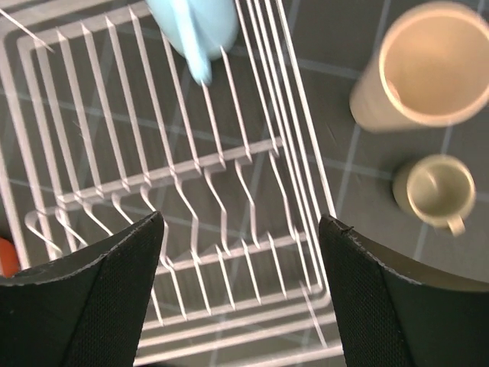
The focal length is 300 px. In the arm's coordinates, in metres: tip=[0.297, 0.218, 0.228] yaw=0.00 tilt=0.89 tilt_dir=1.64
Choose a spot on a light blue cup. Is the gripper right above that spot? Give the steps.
Light blue cup: pixel (199, 27)
Going straight down, the gripper lands at: (257, 201)
Gap right in the image ≈ -0.054 m
Gap up in the image ≈ 0.170 m
Image right, in the arm's axes = (cos(yaw), sin(yaw)) = (cos(0.00), sin(0.00)) = (1.000, 0.000)
Image up, in the arm's axes = (-sin(yaw), cos(yaw)) = (0.000, 1.000)
Move = gap right × image right + gap up × image up = -0.054 × (1.000, 0.000) + 0.170 × (0.000, 1.000) = (-0.054, 0.170) m
Target = tip + move = (0.297, 0.218) + (-0.054, 0.170) = (0.243, 0.388) m
Distance to move = √((-0.054)² + 0.170²) = 0.178 m
Lined up (within 0.02 m)? 0.178 ≥ 0.02, so no
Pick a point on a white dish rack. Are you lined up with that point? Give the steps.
White dish rack: pixel (228, 282)
Going straight down, the gripper lands at: (257, 201)
Gap right in the image ≈ -0.035 m
Gap up in the image ≈ -0.100 m
Image right, in the arm's axes = (cos(yaw), sin(yaw)) = (cos(0.00), sin(0.00)) = (1.000, 0.000)
Image up, in the arm's axes = (-sin(yaw), cos(yaw)) = (0.000, 1.000)
Move = gap right × image right + gap up × image up = -0.035 × (1.000, 0.000) + (-0.100) × (0.000, 1.000) = (-0.035, -0.100) m
Target = tip + move = (0.297, 0.218) + (-0.035, -0.100) = (0.262, 0.118) m
Distance to move = √((-0.035)² + (-0.100)²) = 0.106 m
Lined up (within 0.02 m)? 0.106 ≥ 0.02, so no
